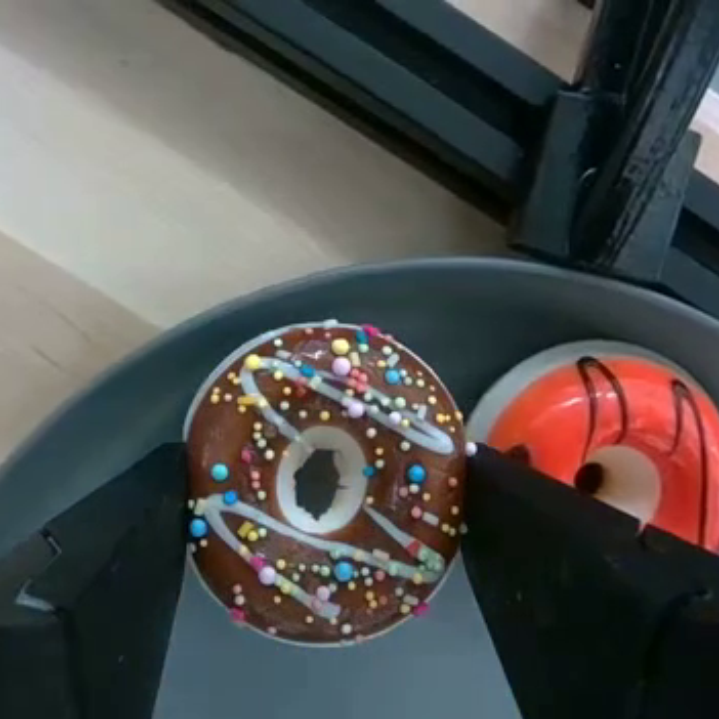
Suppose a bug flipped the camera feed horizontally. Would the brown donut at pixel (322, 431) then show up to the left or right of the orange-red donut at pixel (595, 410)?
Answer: Right.
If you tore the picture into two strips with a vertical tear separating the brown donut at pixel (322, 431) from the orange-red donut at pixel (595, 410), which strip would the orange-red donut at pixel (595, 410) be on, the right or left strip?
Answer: Right.
